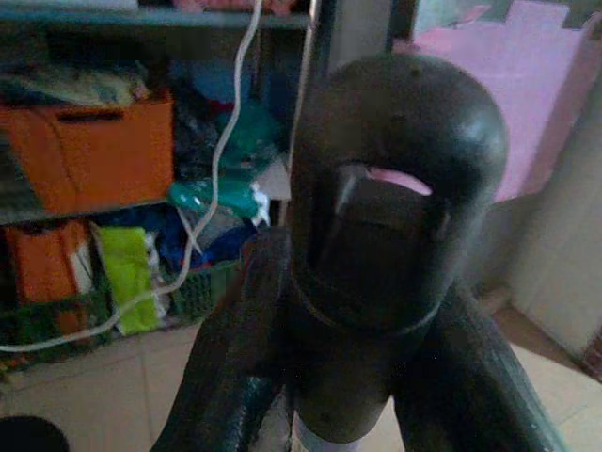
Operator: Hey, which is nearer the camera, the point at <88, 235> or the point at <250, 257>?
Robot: point at <250, 257>
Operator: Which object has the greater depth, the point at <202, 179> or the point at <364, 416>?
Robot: point at <202, 179>
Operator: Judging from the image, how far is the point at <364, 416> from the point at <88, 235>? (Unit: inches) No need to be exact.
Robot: 34
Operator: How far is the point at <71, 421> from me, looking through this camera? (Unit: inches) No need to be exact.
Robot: 32
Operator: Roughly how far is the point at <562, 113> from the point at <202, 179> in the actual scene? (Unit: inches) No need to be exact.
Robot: 32
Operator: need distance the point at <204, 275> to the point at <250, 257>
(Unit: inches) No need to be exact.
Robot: 35
